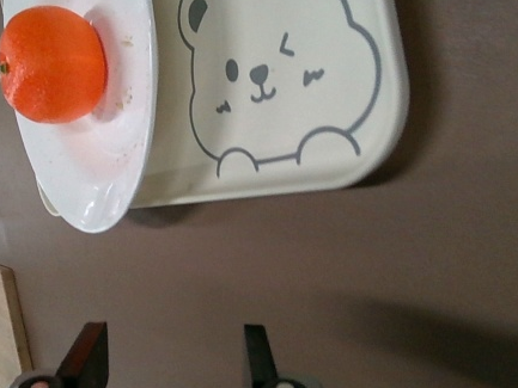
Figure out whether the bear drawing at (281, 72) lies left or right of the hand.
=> Right
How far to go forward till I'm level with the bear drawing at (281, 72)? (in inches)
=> Roughly 1.8 inches
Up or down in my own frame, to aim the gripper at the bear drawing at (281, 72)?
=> Up
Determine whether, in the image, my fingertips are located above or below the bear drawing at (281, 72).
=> Below
